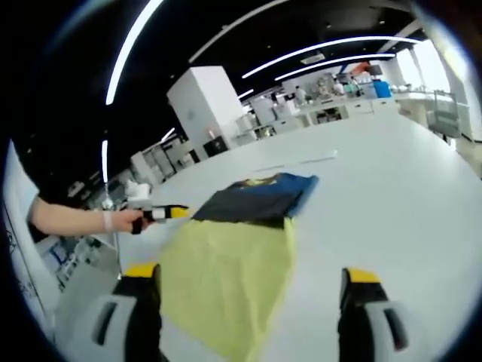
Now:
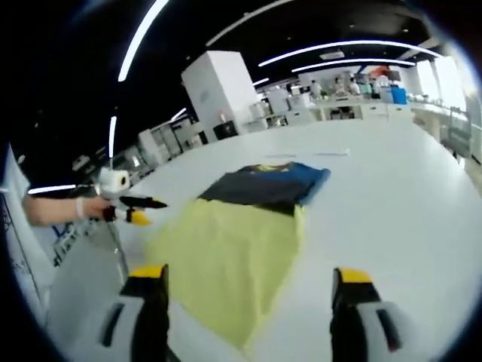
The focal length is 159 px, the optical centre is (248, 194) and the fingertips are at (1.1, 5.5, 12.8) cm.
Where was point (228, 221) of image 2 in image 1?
[221, 240]
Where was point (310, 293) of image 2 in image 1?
[309, 304]
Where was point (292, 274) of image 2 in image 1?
[286, 291]
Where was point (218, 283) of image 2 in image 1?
[214, 304]
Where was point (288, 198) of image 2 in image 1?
[277, 212]
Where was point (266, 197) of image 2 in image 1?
[256, 213]
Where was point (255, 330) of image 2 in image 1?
[253, 349]
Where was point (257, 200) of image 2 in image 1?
[248, 217]
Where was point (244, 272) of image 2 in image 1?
[240, 293]
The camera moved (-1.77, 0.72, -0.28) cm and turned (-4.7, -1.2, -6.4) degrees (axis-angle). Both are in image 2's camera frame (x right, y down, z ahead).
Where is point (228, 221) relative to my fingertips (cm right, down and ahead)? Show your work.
Same point in image 1: (221, 240)
Lens distortion: small
With the camera's turn undone = (221, 240) rotated by (4.7, 1.2, 6.4) degrees = (221, 223)
Disparity in x = 221 - 228 = -7 px, too small to triangulate
Estimated depth ≈ 32.2 cm
Right of the camera = (x - centre x) × depth / focal length = (228 - 248) × 32.2 / 159 = -4.1 cm
Down from the camera = (y - centre y) × depth / focal length = (221 - 194) × 32.2 / 159 = 5.5 cm
From the fingertips = (right, down, depth) - fingertips = (-4.1, 5.5, 32.2) - (1.1, 5.5, 12.8) = (-5.2, 0.0, 19.4) cm
Is that point where the fingertips would close? no
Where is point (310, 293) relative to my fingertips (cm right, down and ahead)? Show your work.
Same point in image 1: (309, 304)
Lens distortion: too large to triangulate
Estimated depth ≈ 14.8 cm
Right of the camera ≈ 7.2 cm
Down from the camera ≈ 11.5 cm
From the fingertips = (right, down, depth) - fingertips = (7.2, 11.5, 14.8) - (1.1, 5.5, 12.8) = (6.1, 6.0, 2.0) cm
Is that point where the fingertips would close? no
